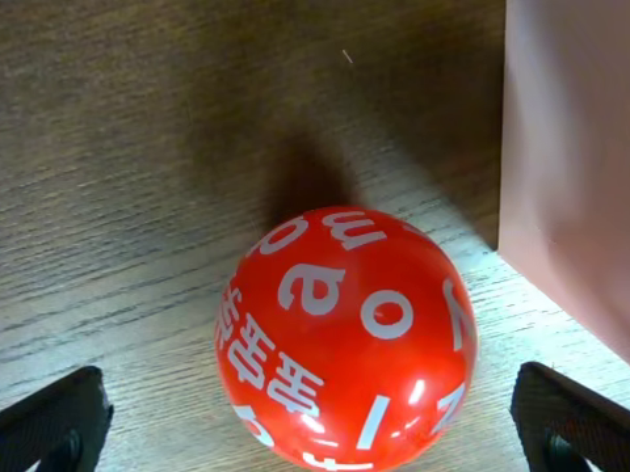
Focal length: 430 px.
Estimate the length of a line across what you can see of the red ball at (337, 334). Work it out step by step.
Real size ~ 5.4 cm
Edges: (237, 268), (454, 412)
Size in the image = sqrt((454 - 237)**2 + (412 - 268)**2) = 260 px
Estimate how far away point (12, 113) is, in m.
0.111
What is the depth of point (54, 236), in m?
0.125
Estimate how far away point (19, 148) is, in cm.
11.5
